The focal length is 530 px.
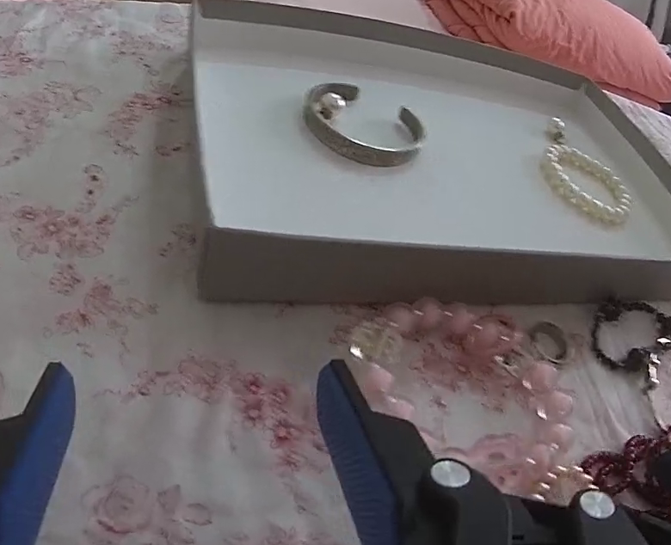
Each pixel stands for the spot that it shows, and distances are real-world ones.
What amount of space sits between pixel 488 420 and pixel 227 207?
131 mm

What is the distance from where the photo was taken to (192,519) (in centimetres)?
12.8

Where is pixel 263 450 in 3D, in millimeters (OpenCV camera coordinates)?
(-19, 52, 149)

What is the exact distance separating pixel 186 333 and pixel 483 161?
20.4cm

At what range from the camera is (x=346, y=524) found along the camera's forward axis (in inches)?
5.55

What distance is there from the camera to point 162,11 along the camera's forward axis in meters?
0.33

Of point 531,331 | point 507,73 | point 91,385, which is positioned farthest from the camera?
point 507,73

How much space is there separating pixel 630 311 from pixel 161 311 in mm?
231

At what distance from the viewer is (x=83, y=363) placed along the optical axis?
14.7 cm

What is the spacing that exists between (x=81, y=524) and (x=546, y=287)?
19.3 centimetres

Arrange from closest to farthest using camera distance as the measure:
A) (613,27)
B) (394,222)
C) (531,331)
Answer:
(531,331)
(394,222)
(613,27)

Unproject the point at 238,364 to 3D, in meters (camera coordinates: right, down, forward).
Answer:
(-0.030, 0.029, 0.166)

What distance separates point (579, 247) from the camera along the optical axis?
0.882ft

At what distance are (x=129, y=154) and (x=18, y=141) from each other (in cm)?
5.4

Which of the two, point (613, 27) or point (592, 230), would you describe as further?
point (613, 27)

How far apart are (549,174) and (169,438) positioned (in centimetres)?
26.6

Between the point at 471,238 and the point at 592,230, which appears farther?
the point at 592,230

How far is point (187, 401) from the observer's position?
0.15 metres

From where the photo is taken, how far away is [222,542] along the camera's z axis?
12.7 centimetres

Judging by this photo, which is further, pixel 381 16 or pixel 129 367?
pixel 381 16

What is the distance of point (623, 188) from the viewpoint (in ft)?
1.04

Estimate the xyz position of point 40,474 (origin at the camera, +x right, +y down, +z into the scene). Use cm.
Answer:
(-5.1, 3.8, 8.0)

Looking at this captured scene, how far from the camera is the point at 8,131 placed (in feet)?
0.68
